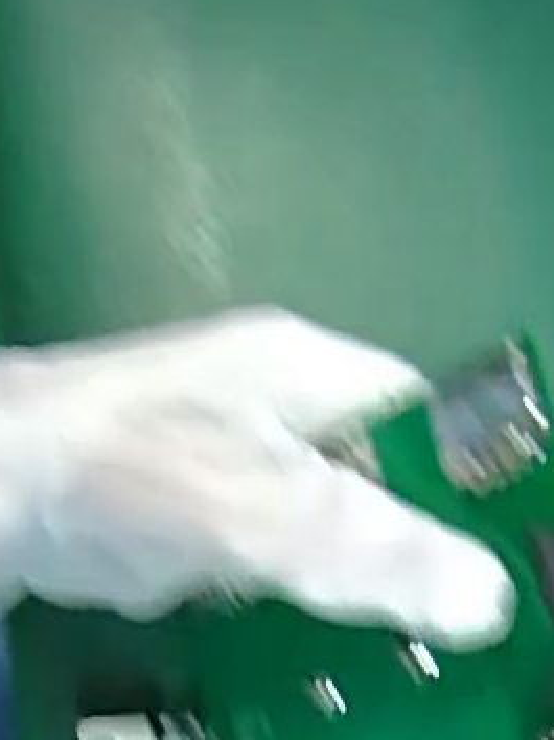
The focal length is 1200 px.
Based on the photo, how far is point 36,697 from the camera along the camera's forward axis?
0.997 feet

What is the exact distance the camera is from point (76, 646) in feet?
0.989

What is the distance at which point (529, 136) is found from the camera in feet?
1.664

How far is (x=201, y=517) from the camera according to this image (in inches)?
9.31

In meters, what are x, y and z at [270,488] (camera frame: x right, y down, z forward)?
(-0.001, 0.024, 0.241)

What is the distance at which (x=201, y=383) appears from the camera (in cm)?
25.2

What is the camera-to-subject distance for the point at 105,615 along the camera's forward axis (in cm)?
29.9

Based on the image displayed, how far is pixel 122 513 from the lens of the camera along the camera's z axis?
9.58 inches

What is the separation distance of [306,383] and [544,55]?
0.846 ft

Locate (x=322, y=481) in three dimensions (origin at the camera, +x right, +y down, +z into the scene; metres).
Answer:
(0.009, 0.023, 0.243)

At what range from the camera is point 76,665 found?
30.2cm

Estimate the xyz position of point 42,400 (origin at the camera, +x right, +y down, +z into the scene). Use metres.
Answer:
(-0.049, 0.007, 0.266)

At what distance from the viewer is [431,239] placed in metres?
0.582

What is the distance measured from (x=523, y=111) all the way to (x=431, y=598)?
321 mm

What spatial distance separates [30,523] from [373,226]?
1.221 feet
